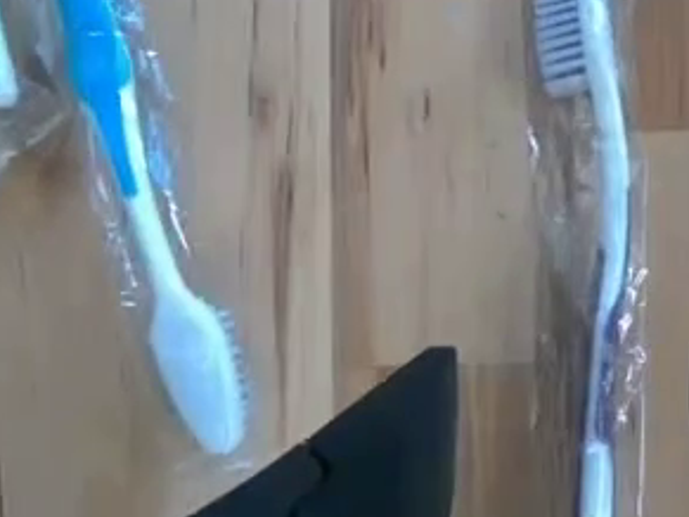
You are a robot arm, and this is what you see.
> 20 inches — is the blue toothbrush seen at <121, 169> closer than that to the camera? True or false?
True
> Please determine how far apart the spot at pixel <609, 425> and the blue toothbrush seen at <121, 169> are. [inches] A rough figure will do. Number only.
4
> does the camera sit more than 4 inches from the spot at pixel <178, 444>
True or false?
True
> Along the viewing direction, how far away is the spot at pixel <406, 235> (inches)? A rough figure will do. Number only.
7
